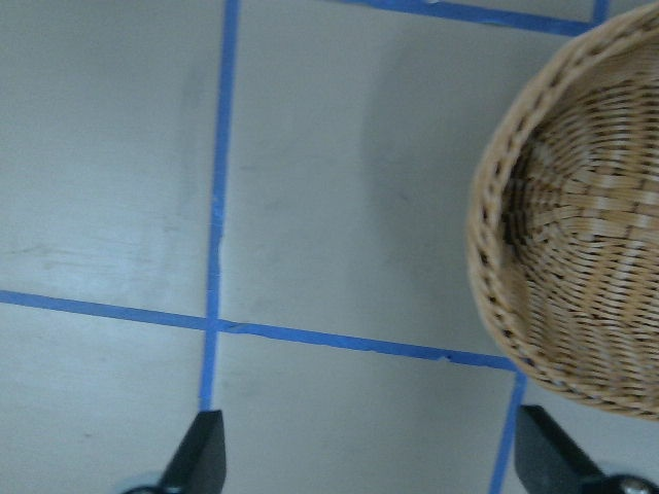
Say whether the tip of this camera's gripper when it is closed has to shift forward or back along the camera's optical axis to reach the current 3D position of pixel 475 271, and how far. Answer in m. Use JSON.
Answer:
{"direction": "forward", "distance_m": 0.114}

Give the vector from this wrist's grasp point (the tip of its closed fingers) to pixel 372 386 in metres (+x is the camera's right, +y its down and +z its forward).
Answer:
(0.019, 0.049, 0.205)

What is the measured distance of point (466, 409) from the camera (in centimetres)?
36.8

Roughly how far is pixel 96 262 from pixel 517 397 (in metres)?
0.330

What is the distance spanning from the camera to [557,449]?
0.118 metres

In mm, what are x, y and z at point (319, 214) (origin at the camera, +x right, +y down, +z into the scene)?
(-8, -23, 336)

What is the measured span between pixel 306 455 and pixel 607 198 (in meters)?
0.291

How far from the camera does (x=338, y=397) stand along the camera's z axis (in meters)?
0.368

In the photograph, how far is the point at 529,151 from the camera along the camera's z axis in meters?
0.315

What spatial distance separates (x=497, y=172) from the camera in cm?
26.0

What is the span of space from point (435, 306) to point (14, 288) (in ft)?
1.017

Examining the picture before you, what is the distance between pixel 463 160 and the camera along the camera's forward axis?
325 mm

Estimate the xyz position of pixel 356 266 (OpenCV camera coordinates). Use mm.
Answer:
(18, 14, 344)

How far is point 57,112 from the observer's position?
32.3 centimetres

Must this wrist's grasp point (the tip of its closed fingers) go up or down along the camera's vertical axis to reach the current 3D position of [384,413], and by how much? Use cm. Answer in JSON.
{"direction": "down", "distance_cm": 7.1}

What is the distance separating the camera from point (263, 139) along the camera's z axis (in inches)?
12.78

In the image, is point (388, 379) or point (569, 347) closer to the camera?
point (569, 347)

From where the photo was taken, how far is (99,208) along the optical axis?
1.108 ft

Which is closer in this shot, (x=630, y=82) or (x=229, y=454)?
(x=630, y=82)

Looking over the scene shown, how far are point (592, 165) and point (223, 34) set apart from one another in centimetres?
25.7

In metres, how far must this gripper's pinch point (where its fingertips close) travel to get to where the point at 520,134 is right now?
0.174

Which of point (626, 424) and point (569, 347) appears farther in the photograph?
point (626, 424)

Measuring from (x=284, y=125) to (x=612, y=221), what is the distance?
0.231 m

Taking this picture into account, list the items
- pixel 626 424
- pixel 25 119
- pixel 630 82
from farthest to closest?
1. pixel 626 424
2. pixel 25 119
3. pixel 630 82

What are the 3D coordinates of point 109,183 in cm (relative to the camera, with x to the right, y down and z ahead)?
(-15.5, -4.4, 33.3)

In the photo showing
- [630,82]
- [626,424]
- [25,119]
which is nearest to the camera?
[630,82]

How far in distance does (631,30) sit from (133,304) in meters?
0.354
